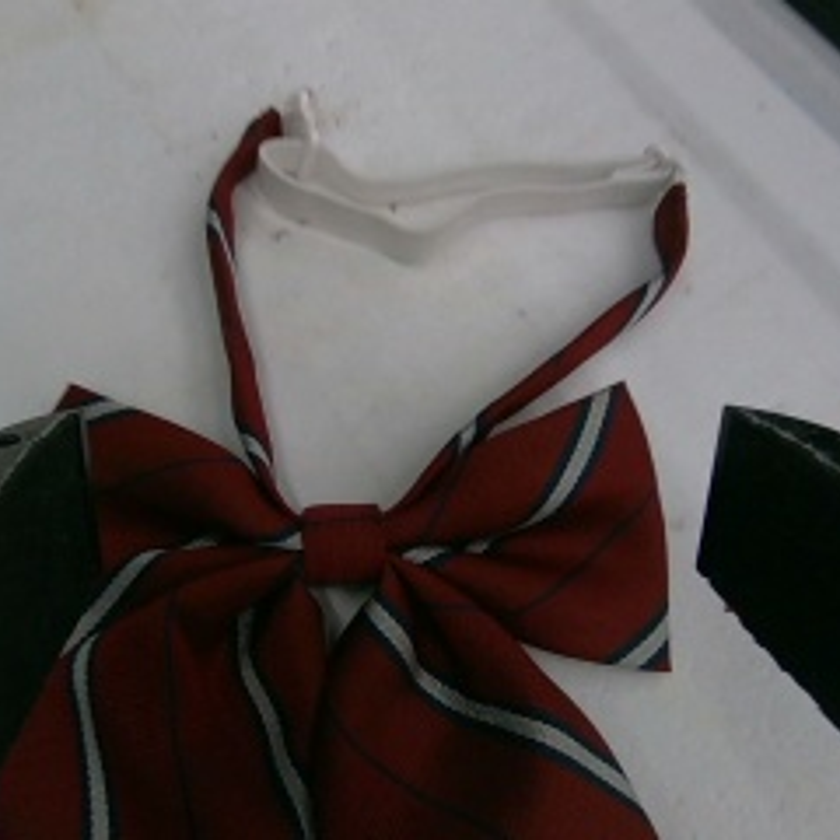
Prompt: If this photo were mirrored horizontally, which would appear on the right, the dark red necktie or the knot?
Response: The dark red necktie

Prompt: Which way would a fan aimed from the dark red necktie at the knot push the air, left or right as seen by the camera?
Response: Right

